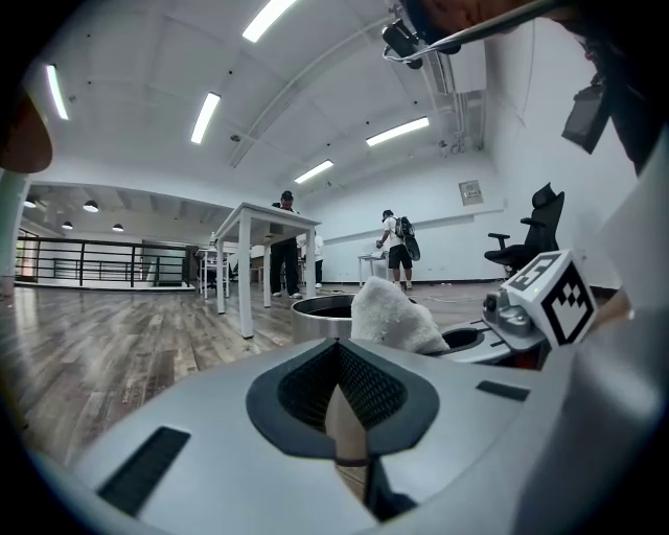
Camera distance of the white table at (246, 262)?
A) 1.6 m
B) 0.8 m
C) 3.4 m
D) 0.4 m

B

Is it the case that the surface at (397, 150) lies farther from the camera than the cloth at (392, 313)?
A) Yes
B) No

A

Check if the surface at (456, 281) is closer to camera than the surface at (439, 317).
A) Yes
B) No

B

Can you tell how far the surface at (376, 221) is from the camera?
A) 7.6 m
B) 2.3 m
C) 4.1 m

C

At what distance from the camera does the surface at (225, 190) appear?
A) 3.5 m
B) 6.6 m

A

